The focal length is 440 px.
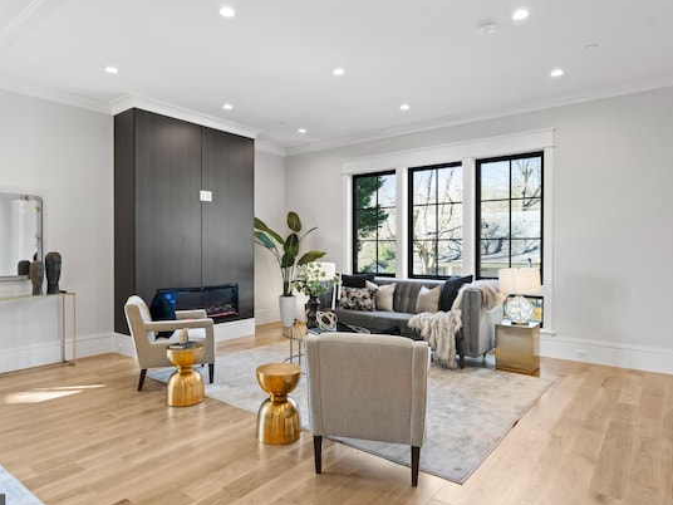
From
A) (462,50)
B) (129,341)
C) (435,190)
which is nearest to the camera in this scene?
(462,50)

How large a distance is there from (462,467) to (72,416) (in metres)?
2.86

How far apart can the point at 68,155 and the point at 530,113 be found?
18.0ft

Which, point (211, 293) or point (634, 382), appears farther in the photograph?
point (211, 293)

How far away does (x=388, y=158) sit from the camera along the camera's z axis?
21.6 feet

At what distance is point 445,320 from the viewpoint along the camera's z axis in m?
4.69

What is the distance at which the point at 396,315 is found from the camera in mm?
5258

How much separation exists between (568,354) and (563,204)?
1.73 m

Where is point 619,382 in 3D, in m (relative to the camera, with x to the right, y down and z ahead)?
(2.69, 1.24, 4.28)

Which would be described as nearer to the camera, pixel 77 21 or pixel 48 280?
pixel 77 21

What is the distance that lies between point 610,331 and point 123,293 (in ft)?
18.3

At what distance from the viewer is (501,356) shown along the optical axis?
15.3 feet

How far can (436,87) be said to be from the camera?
4.83m

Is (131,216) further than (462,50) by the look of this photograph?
Yes

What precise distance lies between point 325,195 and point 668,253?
14.9 ft

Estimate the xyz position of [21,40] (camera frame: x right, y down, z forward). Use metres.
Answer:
(-2.67, -1.79, 3.64)

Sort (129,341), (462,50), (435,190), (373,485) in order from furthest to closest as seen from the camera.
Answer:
(435,190) → (129,341) → (462,50) → (373,485)

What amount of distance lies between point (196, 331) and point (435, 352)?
8.09 ft

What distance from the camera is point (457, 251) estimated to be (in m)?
6.12

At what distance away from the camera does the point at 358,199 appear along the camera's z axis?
7.12m

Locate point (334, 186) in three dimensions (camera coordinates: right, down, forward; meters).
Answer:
(-0.04, -1.07, 7.16)

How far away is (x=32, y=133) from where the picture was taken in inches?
185

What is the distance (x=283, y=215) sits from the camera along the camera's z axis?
772cm
